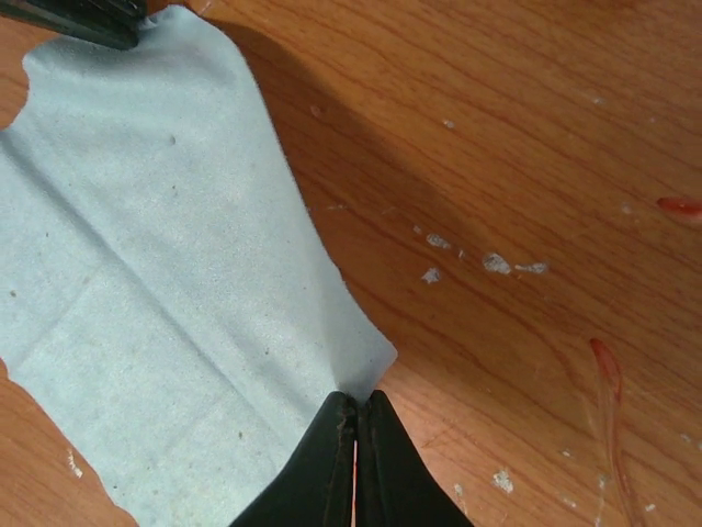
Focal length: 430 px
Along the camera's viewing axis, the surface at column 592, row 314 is 10.6 centimetres out.
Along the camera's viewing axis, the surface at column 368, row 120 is 11.1 centimetres out.
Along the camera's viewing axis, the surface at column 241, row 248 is 12.2 centimetres out.
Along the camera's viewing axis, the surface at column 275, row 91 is 11.5 centimetres out.
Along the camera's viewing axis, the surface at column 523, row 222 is 10.7 centimetres out.
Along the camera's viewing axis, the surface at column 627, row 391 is 10.6 centimetres out.
